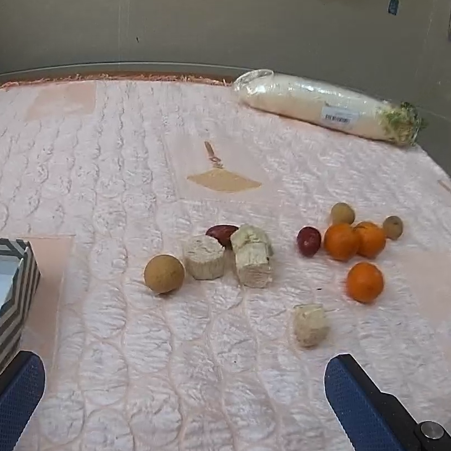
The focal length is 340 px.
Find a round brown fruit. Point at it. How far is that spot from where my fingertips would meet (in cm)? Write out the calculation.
Where the fingertips would meet: at (182, 354), depth ≈ 13.1 cm
Round brown fruit: at (164, 274), depth ≈ 22.5 cm
Forward = object depth - fingertip depth = 22.5 - 13.1 = 9.4 cm
Right of the fingertips ≈ -1.2 cm
Down from the fingertips ≈ -2.9 cm
Total distance = √(forward² + right² + down²) = √(9.4² + (-1.2)² + (-2.9)²) = 9.9 cm
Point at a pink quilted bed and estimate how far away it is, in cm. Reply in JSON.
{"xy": [188, 429], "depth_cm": 17.5}
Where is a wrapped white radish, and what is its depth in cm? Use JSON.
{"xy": [327, 108], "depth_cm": 44.1}
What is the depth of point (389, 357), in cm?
21.5
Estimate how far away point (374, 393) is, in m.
0.080
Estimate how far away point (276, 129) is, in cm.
44.8
